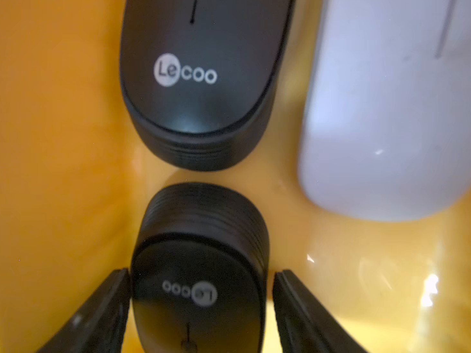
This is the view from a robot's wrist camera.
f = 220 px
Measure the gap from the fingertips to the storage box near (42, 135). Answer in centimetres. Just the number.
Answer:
8.3
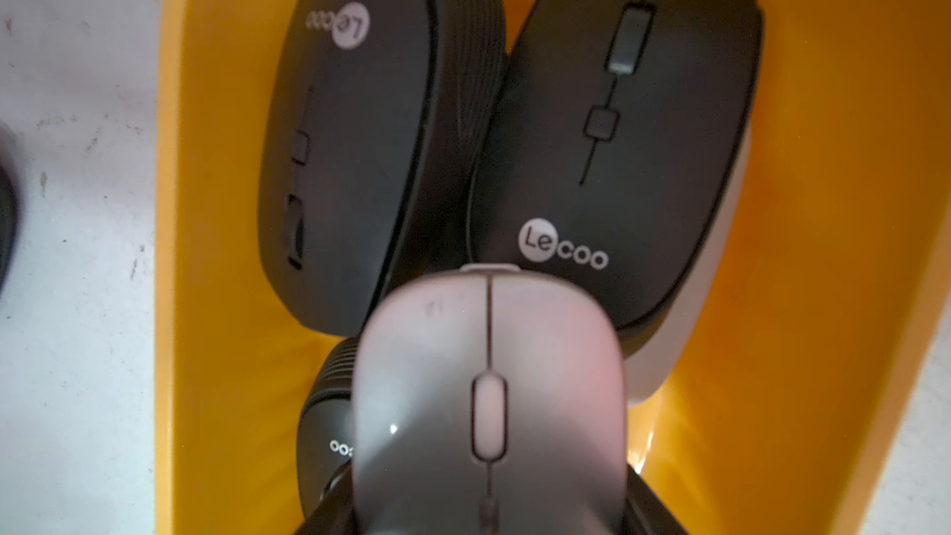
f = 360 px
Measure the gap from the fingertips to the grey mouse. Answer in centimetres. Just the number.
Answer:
2.8
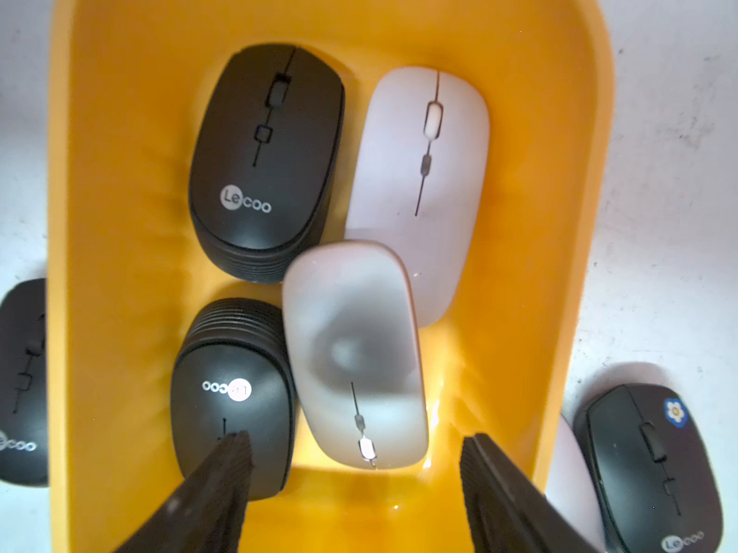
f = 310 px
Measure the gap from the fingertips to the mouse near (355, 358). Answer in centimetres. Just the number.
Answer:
4.2
